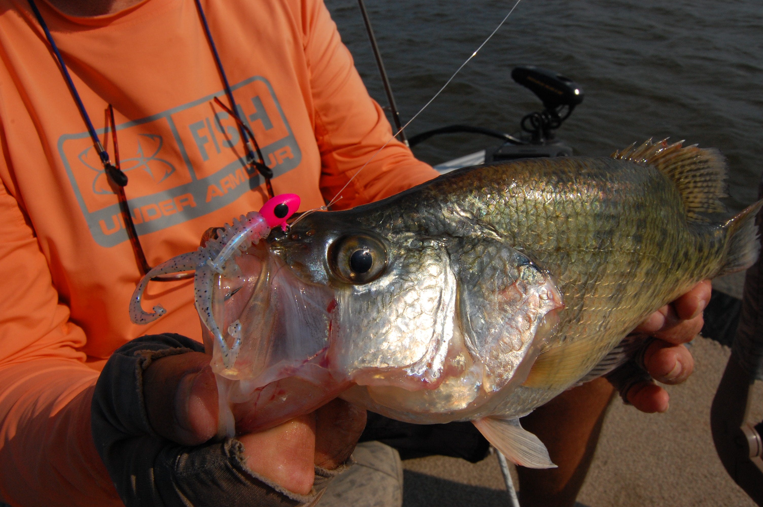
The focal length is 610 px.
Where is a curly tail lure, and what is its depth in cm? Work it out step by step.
Pixel: (217, 267)
Edge pixels: (146, 323), (287, 194)
Size in pixels = √((287 − 146)² + (323 − 194)²) = 191 px
True size ≈ 5.2 cm
Depth = focal length × true size ÷ size in pixels = 610 × 5.2 ÷ 191 = 16.6 cm
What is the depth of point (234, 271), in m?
0.17
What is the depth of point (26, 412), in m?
0.21
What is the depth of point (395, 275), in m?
0.18
